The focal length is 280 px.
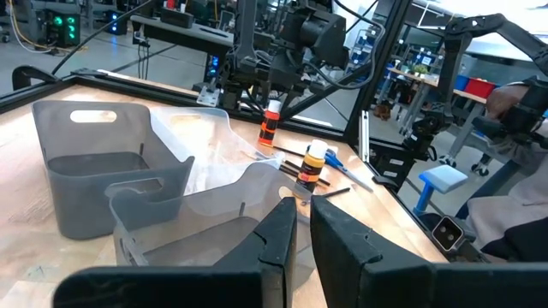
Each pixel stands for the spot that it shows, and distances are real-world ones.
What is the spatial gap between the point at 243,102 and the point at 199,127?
0.275 meters

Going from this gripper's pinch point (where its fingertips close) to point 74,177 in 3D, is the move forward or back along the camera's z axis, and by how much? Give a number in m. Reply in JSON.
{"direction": "forward", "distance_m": 0.143}

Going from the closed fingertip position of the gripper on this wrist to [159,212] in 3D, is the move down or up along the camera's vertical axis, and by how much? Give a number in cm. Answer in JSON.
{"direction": "down", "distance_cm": 3.9}

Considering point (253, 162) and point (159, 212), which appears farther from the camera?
point (253, 162)

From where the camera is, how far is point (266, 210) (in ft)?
1.329

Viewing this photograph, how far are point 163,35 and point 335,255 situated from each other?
1505 mm

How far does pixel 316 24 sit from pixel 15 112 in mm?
556

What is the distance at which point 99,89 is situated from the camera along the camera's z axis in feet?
2.337

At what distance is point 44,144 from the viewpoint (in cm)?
37.1

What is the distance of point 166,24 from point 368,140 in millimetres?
1096

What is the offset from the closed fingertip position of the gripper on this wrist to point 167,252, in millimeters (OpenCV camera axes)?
(-132, 86, 199)

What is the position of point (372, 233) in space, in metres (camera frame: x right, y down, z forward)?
(0.025, 0.020, 0.072)

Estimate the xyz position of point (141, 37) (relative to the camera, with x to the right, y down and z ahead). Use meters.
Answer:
(-0.661, -0.598, 1.353)

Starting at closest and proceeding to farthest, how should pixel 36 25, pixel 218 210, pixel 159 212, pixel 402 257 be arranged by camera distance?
pixel 402 257 < pixel 159 212 < pixel 218 210 < pixel 36 25

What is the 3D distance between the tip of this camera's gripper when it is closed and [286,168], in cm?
47.5

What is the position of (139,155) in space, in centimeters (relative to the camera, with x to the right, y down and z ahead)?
(-23.2, -0.6, 46.8)

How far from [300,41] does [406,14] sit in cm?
42.5

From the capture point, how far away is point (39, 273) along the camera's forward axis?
9.88 inches

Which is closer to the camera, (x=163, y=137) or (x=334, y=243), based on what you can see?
(x=334, y=243)

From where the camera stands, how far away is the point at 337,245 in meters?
0.072

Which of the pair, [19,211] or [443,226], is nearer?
[19,211]

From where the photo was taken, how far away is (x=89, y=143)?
1.366 ft

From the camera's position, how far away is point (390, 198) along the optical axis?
1.970ft

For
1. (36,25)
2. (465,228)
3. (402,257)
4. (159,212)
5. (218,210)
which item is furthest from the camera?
(36,25)

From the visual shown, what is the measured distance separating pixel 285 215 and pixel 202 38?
1396 mm

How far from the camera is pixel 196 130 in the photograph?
54.9 centimetres

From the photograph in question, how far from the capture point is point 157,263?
29.4 cm
